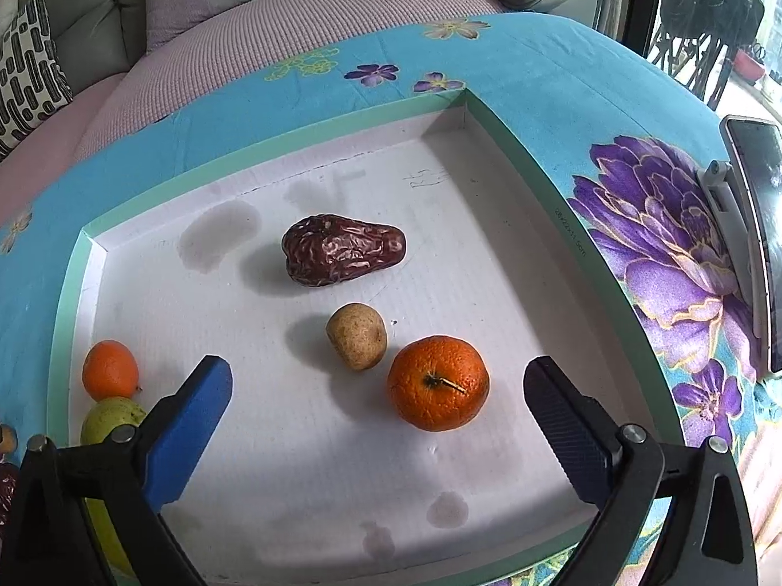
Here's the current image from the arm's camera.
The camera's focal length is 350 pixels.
**Question:** Suppose the green fruit at pixel (x=110, y=418) got nudged directly toward the red date. Would it move to the right or left in the image?
**Answer:** Right.

**Question:** If a finger tracing straight across the picture must touch the green fruit at pixel (x=110, y=418) before the red date, does it start from the left or right?
**Answer:** Left.

**Question:** If you counted objects on each side of the photo's vertical midline, which side's count, right or left, would include the green-rimmed white tray at pixel (x=243, y=300)?
**Answer:** Left.

**Question:** Would cropping away the left half of this picture keep the part of the green-rimmed white tray at pixel (x=243, y=300) in view?
**Answer:** No.

